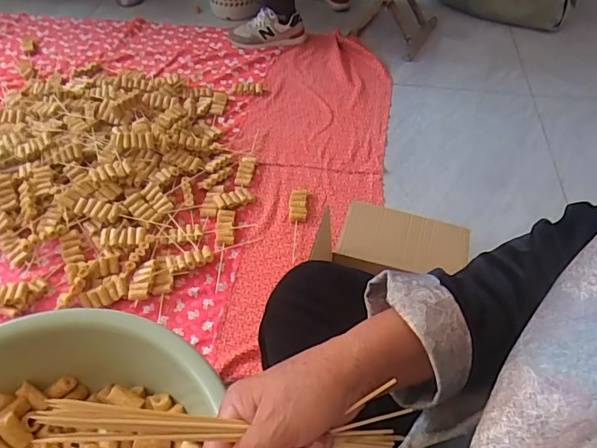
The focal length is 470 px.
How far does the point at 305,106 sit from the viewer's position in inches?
56.51

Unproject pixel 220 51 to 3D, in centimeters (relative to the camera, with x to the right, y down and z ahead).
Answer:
(-26.9, -59.8, 160.5)

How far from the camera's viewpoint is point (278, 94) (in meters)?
1.473

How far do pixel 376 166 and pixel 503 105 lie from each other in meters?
0.546

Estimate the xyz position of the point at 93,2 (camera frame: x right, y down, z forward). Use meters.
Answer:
(-0.893, -0.965, 2.012)

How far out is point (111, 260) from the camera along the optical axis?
1.007 metres

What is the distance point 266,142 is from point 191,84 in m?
0.350

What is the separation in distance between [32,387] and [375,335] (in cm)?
43.6

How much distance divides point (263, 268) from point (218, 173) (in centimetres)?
30.1

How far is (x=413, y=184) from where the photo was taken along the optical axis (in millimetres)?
1237

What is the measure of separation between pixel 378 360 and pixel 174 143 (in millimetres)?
1018

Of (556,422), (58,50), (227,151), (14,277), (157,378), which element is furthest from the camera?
(58,50)

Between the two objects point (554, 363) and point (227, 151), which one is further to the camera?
point (227, 151)

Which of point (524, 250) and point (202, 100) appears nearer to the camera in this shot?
point (524, 250)

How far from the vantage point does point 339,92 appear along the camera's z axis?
60.02 inches

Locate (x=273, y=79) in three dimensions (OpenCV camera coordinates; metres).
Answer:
(-0.083, -0.473, 1.525)

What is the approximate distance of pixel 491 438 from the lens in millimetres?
211

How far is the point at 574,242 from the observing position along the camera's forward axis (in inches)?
13.07

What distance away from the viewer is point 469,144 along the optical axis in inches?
52.65

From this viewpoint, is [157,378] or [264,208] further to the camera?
[264,208]

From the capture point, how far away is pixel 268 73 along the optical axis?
155.0 centimetres

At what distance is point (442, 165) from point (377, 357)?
107.3 centimetres

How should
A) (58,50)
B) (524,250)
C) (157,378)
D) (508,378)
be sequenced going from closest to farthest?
(508,378), (524,250), (157,378), (58,50)
